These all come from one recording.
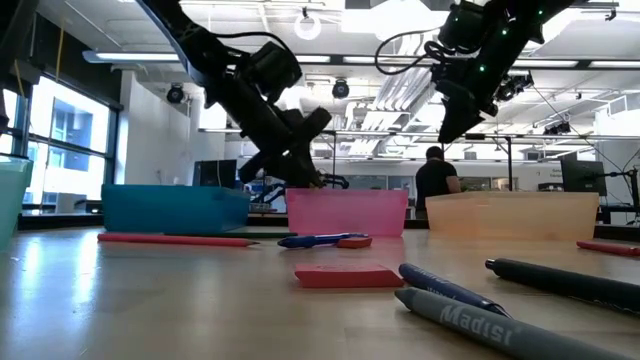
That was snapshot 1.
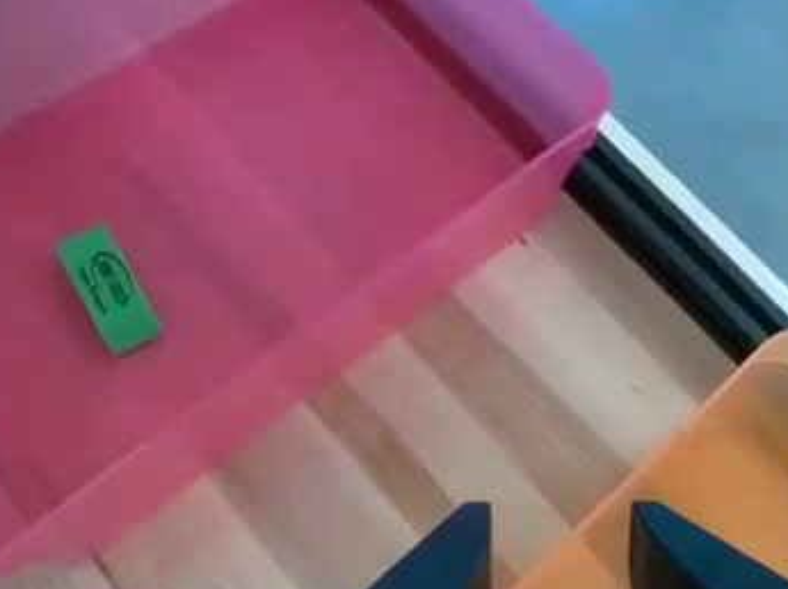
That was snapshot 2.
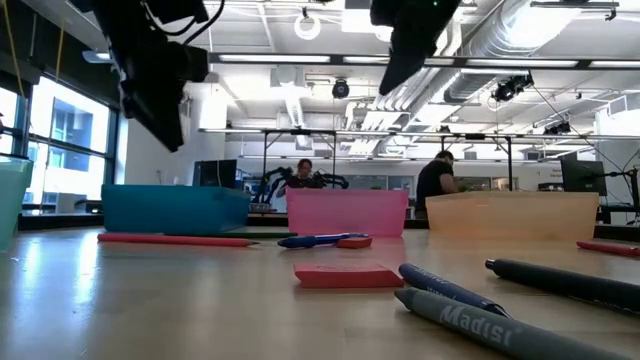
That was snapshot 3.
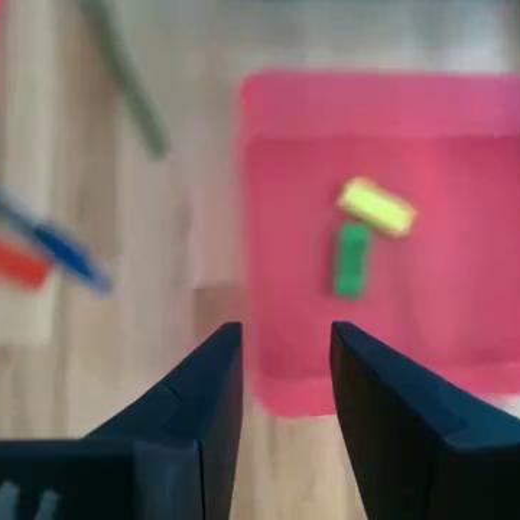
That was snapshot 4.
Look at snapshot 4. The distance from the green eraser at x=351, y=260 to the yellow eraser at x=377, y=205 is 4.2 cm.
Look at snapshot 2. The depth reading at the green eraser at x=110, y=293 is 27.3 cm.
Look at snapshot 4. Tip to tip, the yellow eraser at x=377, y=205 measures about 5.6 cm.
